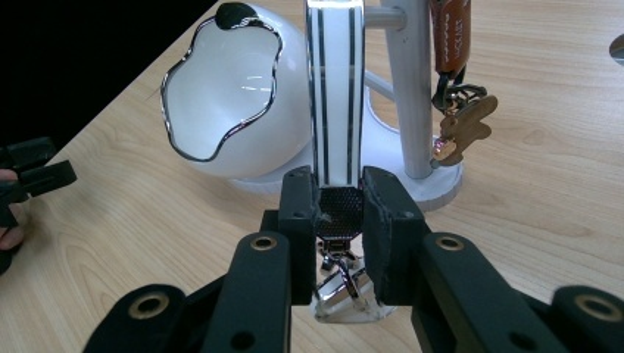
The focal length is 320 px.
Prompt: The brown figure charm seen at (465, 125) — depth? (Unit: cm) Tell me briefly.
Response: 18.2 centimeters from the camera.

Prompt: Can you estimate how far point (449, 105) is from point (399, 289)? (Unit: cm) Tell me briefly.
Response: Best guess: 11.9 centimeters.

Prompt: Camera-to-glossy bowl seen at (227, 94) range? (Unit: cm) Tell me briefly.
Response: 29.5 centimeters, roughly.

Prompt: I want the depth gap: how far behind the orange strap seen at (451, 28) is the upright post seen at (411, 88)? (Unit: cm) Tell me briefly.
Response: The upright post seen at (411, 88) is farther by 3.4 centimeters.

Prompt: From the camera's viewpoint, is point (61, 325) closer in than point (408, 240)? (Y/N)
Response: N

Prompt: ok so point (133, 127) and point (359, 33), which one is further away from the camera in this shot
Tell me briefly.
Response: Point (133, 127), I'd say.

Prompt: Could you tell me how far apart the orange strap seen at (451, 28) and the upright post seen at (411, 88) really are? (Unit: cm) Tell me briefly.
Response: I'd say 3.8 centimeters.

